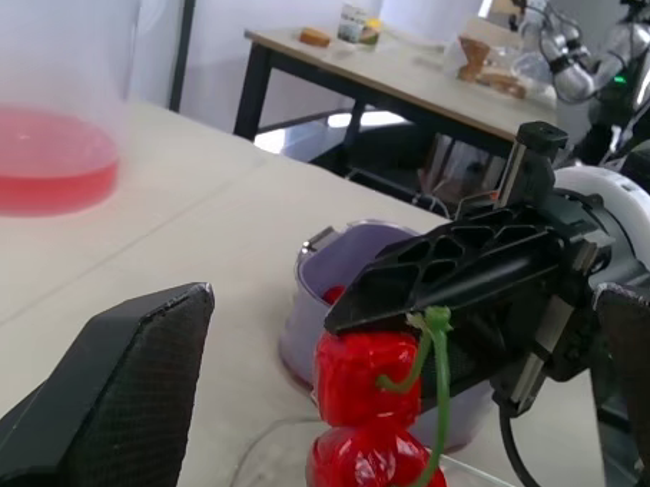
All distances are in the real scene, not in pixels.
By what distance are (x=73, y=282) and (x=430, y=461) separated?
342 mm

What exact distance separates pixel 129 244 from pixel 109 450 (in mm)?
411

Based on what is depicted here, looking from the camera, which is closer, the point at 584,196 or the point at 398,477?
the point at 398,477

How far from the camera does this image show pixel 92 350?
0.069 m

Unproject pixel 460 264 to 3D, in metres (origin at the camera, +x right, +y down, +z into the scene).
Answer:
(0.034, 0.005, 0.140)

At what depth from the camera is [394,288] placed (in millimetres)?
136

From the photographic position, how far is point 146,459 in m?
0.072

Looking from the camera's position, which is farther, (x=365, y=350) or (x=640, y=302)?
(x=365, y=350)

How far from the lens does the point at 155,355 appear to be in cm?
7.4

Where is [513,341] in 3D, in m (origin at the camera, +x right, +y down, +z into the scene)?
(0.056, 0.029, 0.165)

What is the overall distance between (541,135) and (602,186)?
2.6 cm

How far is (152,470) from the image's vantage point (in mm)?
73

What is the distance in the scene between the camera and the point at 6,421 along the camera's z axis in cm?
6.2

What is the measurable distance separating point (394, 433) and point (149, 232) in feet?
1.293

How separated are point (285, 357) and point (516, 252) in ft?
0.772

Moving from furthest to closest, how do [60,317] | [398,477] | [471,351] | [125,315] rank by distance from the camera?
[60,317] > [471,351] > [398,477] > [125,315]

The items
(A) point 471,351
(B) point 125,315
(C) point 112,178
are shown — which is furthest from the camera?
(C) point 112,178

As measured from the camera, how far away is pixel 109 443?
0.063m

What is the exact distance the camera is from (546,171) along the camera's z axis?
0.164 metres

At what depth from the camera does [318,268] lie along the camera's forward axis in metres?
0.364

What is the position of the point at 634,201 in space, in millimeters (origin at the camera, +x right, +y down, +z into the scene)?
(92, -13, 162)

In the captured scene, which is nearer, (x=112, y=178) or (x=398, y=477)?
(x=398, y=477)

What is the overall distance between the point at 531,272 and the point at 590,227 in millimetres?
23
